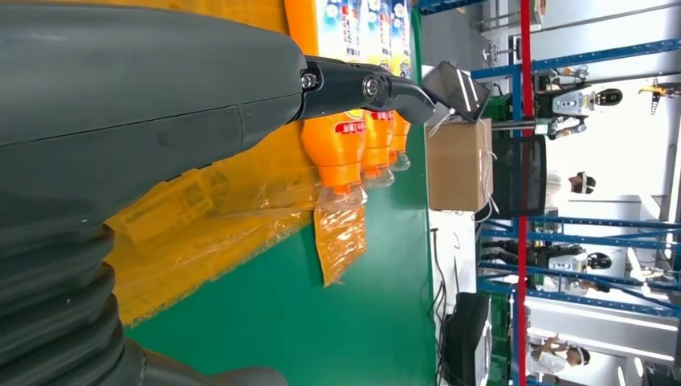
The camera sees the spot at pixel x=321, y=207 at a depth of 43 cm.
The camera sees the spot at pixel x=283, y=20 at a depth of 38 cm.
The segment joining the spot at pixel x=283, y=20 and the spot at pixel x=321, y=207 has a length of 22 cm.
